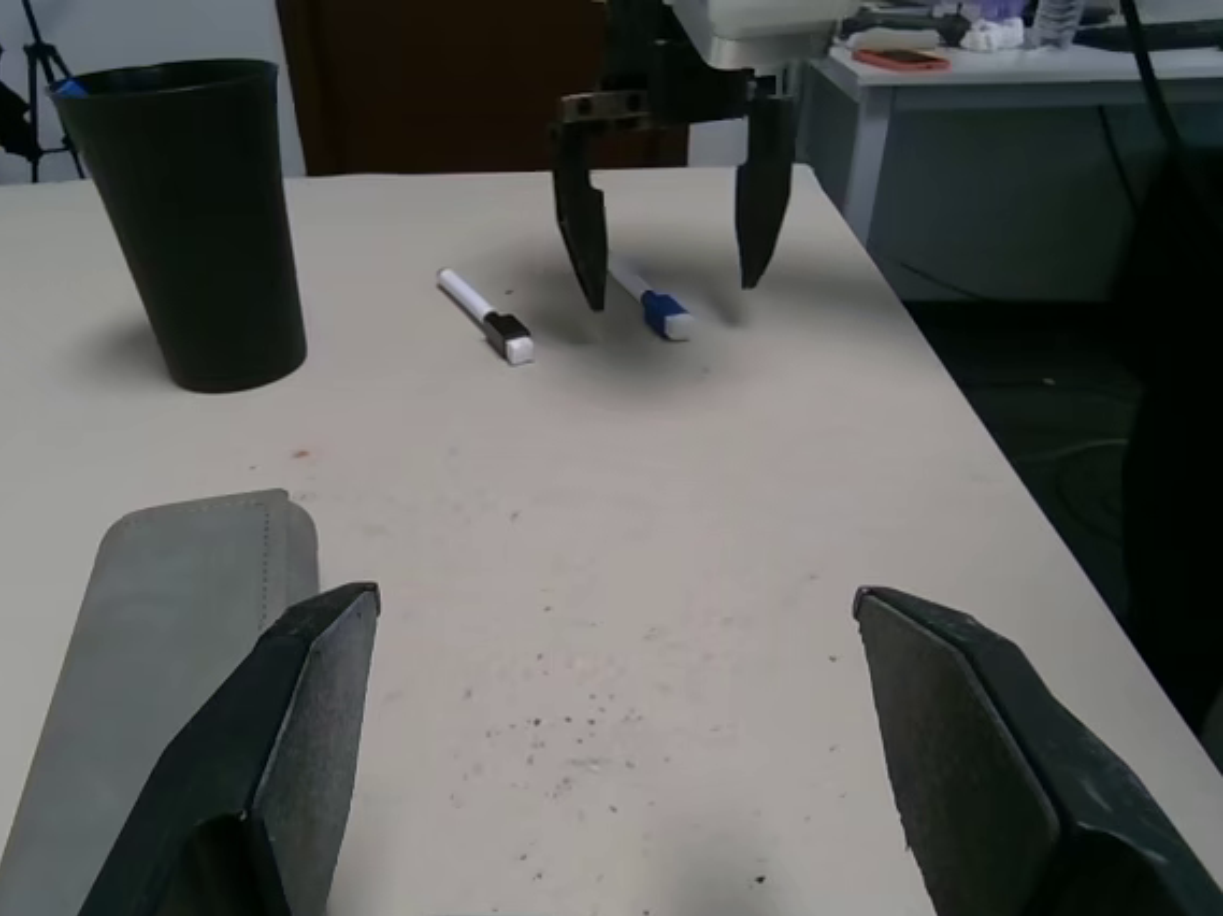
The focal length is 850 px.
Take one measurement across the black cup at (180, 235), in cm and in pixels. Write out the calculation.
Real size: about 13.1 cm
Edge pixels: (162, 64), (197, 389)
Apparent size = sqrt((197 - 162)^2 + (389 - 64)^2) = 327 px
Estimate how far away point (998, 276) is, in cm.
202.4
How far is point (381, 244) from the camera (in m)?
0.507
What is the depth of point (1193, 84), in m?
1.048
